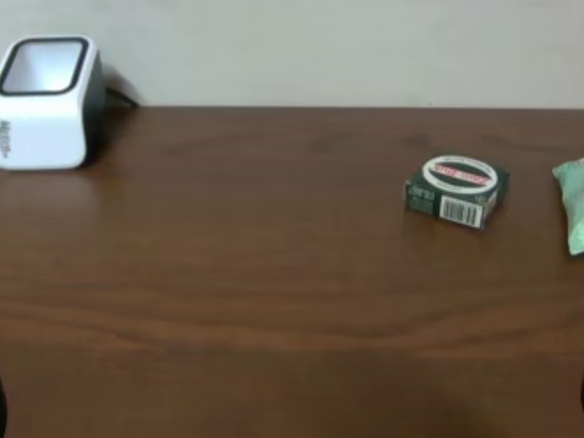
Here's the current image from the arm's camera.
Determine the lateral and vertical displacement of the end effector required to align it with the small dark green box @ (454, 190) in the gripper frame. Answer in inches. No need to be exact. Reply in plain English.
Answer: The sideways and vertical offset from the gripper's axis to the small dark green box @ (454, 190) is 5 inches to the right and 4 inches down.
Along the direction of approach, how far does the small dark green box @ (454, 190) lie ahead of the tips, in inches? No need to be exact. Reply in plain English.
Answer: The small dark green box lies ahead of the gripper tips, along the gripper axis, by 12 inches.
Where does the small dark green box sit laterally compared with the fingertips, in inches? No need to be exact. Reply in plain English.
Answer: The arm's lateral step to align the jaws with the small dark green box is 5 inches to the right.
